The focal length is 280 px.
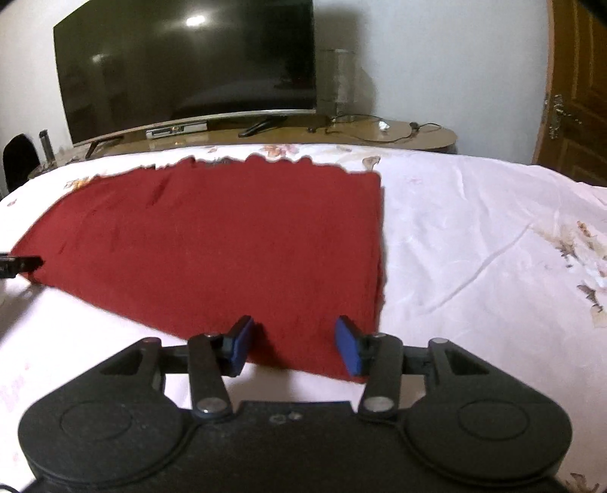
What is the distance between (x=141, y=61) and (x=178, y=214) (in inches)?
35.90

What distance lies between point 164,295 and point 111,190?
0.263 metres

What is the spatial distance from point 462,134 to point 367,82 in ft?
1.425

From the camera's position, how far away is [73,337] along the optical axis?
146 mm

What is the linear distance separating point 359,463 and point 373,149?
430mm

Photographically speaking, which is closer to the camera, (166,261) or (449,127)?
(166,261)

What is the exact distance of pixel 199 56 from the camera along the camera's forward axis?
705 millimetres

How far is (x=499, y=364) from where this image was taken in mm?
124

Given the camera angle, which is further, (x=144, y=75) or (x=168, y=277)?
(x=144, y=75)

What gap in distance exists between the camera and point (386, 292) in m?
0.175

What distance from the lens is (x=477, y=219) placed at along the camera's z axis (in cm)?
24.6

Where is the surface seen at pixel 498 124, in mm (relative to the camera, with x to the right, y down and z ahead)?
(824, -536, 836)

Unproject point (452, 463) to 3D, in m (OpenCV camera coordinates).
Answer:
(0.028, 0.038, 0.035)

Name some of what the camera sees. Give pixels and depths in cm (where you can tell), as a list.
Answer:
- low wooden stand (379, 133): 78.5 cm
- wooden door (577, 87)

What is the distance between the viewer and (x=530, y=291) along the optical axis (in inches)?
6.48

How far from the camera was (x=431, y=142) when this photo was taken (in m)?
0.747

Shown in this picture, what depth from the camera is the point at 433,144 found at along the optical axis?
73.3 cm

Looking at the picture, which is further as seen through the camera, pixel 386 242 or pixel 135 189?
pixel 135 189
